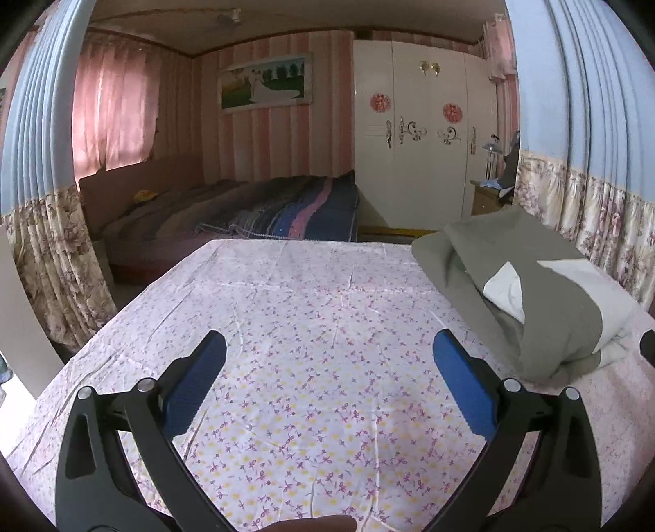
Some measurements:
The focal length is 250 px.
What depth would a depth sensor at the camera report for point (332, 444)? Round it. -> 15 cm.
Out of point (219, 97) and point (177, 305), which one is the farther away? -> Point (219, 97).
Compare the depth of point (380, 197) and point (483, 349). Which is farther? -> Point (380, 197).
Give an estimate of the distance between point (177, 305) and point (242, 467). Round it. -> 26 cm.
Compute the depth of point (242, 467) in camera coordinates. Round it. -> 13 cm.
